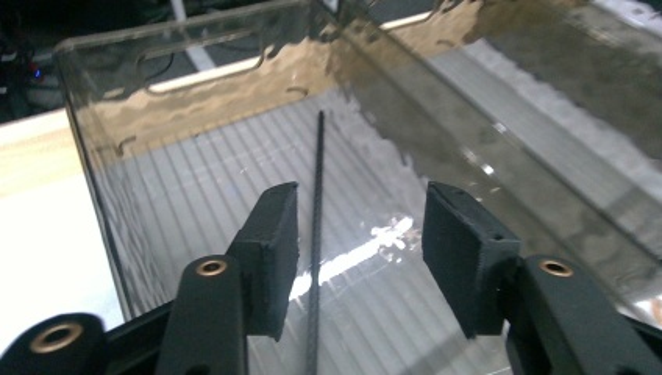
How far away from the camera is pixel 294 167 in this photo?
239 millimetres

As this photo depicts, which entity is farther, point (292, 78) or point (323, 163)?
point (292, 78)

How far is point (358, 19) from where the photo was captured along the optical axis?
0.235 metres

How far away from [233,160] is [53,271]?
0.389 ft

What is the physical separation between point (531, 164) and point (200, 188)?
0.193 m

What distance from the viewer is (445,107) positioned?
0.652ft

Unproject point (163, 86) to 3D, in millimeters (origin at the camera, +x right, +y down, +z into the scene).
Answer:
(-113, -68, 227)

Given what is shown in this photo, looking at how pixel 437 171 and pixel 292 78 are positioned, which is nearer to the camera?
pixel 437 171

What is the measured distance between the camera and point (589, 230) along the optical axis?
153mm

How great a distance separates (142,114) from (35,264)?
10.8 centimetres

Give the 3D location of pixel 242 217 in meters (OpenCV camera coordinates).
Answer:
(-0.056, 0.019, 0.213)

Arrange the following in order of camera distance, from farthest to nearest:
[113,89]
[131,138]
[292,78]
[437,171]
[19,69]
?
[19,69]
[292,78]
[131,138]
[113,89]
[437,171]

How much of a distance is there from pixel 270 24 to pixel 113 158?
0.449 feet

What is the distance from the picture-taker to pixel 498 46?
1.062ft

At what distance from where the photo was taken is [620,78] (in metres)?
0.248

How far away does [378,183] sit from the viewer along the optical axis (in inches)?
9.33

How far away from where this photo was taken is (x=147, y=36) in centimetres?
19.7

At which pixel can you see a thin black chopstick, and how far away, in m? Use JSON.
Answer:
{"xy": [317, 203], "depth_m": 0.223}
